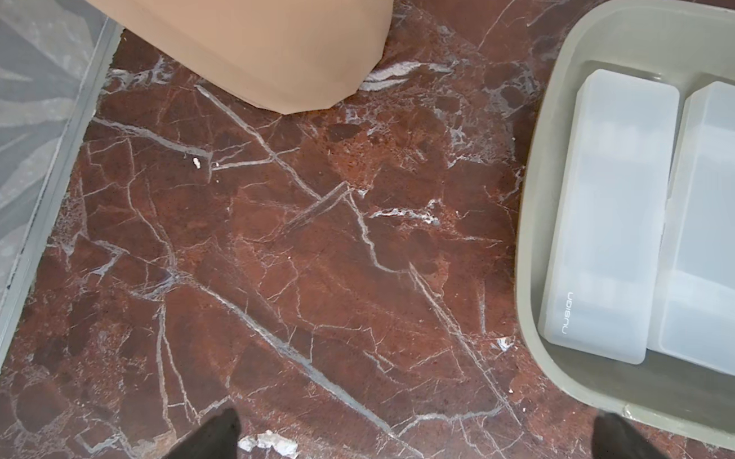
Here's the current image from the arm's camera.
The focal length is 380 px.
| d_depth(the spot at pixel 96,385, the spot at pixel 645,399) | 0.097 m |
| camera range to the spot at pixel 343,299 | 0.301 m |
| the spot at pixel 356,101 to the spot at pixel 96,385 straight line | 0.288 m |
